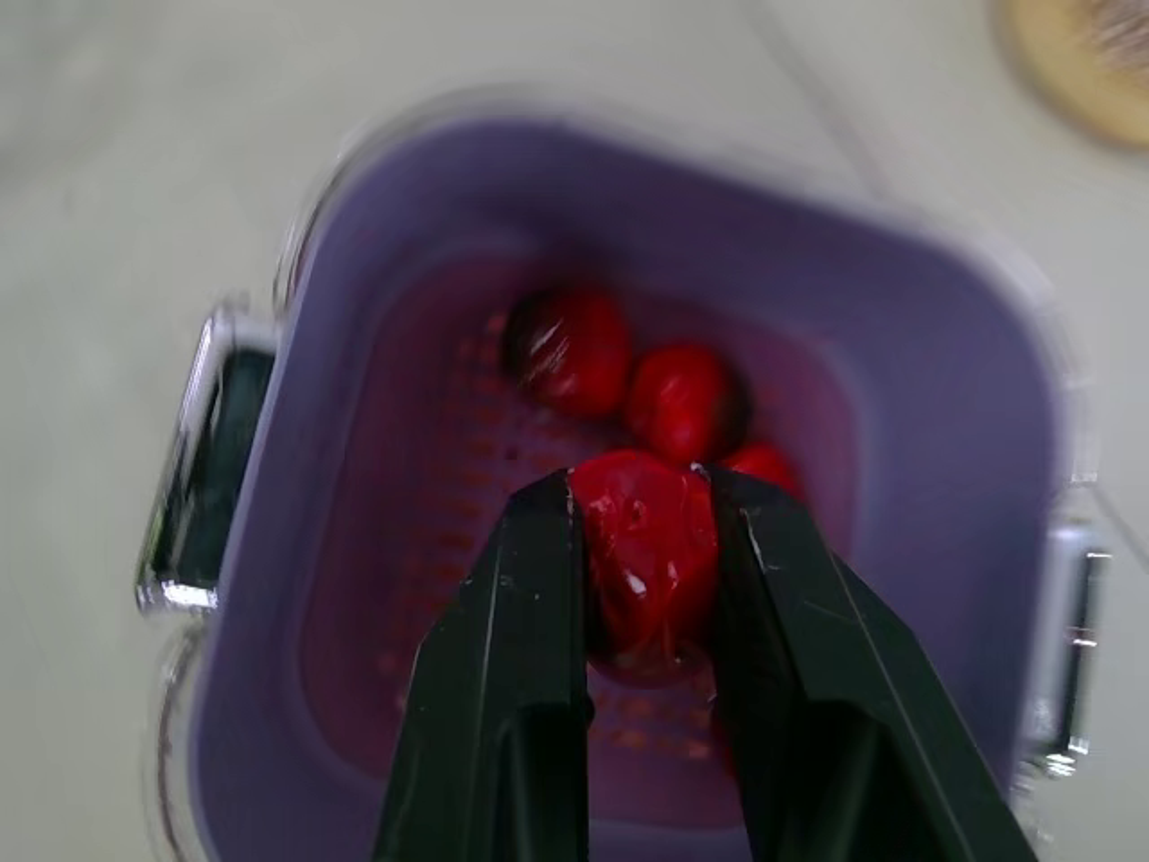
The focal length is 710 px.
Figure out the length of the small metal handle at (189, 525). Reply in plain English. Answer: From one end to the other, the small metal handle at (189, 525) is roughly 1.8in.
